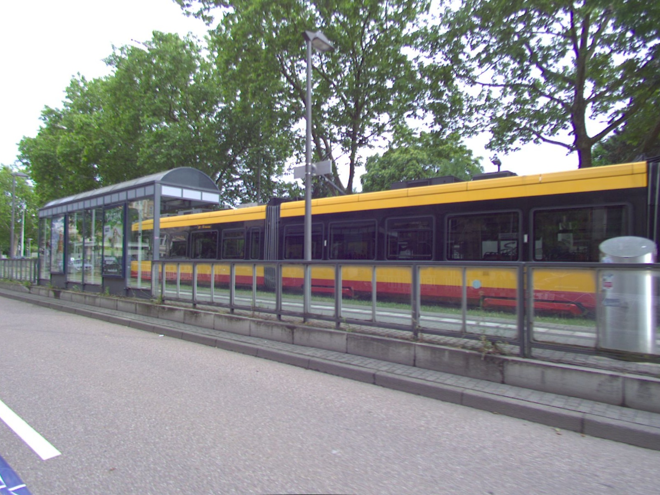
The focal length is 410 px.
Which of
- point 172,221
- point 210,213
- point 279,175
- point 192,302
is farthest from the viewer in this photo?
point 279,175

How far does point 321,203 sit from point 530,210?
629 centimetres

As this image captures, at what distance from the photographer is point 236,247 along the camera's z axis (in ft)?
65.9

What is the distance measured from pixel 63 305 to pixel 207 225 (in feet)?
24.6

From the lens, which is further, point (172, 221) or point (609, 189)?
point (172, 221)

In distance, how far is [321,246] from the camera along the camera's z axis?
14.5 metres

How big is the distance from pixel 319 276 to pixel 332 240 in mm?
1267

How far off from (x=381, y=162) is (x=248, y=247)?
37.0m

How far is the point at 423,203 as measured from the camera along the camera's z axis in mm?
11271

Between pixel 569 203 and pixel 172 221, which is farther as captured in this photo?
pixel 172 221

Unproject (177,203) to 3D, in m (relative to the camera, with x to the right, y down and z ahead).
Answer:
(-4.23, -1.20, 11.21)

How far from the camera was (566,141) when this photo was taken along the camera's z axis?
18675 millimetres

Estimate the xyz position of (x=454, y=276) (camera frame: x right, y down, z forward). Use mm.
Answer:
(3186, 710, 10714)

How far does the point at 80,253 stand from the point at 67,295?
1253mm

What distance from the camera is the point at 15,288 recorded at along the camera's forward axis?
15066mm

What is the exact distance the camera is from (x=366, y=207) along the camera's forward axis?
40.7 ft

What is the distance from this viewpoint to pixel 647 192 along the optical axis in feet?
27.5

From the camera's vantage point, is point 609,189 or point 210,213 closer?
point 609,189

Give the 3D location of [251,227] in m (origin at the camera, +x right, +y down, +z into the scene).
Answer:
(-3.05, -0.75, 15.73)

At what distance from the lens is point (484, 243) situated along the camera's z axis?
1289 centimetres

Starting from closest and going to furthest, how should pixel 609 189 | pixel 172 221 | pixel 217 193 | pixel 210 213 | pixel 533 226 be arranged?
pixel 609 189, pixel 533 226, pixel 217 193, pixel 210 213, pixel 172 221

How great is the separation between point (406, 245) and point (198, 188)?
6.80 meters

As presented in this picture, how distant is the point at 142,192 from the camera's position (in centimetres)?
952
